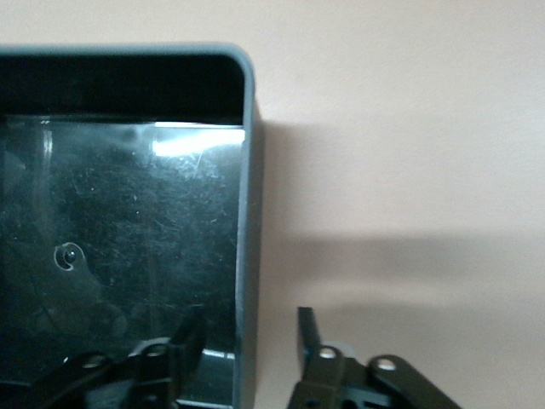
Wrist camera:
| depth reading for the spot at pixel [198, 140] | 25.5 cm |
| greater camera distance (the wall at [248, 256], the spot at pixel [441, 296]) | the spot at pixel [441, 296] |
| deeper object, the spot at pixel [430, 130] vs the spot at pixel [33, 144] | the spot at pixel [33, 144] |
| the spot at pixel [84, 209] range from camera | 26.8 cm |
